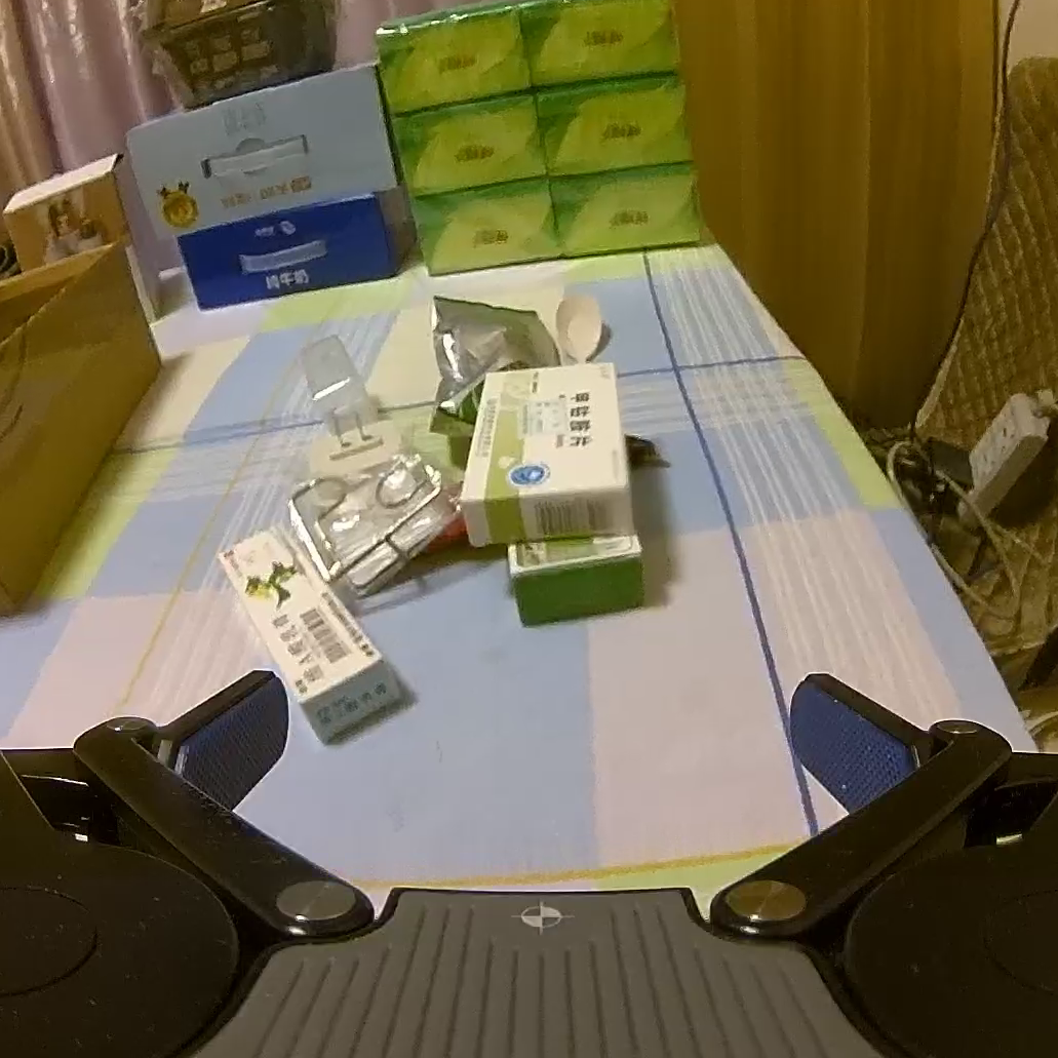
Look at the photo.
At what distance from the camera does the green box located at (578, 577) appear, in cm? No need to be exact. Depth: 32 cm.
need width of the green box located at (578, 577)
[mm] Maybe 36 mm.
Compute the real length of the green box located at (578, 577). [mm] I'd put the green box located at (578, 577) at 57 mm.
